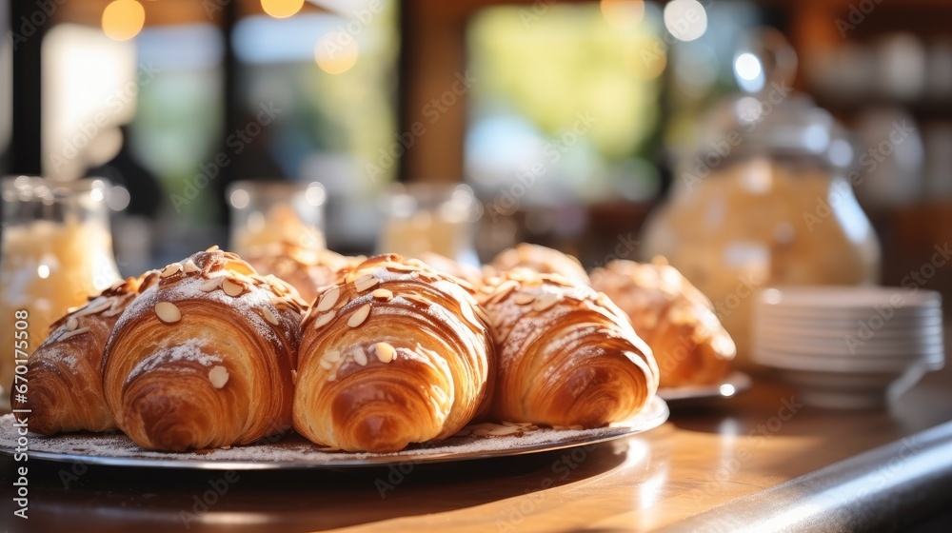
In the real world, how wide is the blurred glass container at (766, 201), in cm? 16.0 centimeters
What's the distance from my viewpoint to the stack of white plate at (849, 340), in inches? 38.6 inches
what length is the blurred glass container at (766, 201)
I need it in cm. 25.6 centimeters
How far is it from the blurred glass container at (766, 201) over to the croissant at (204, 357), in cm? 57.4 centimeters
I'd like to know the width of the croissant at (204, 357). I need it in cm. 9.8 centimeters
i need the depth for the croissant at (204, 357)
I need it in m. 0.729 meters
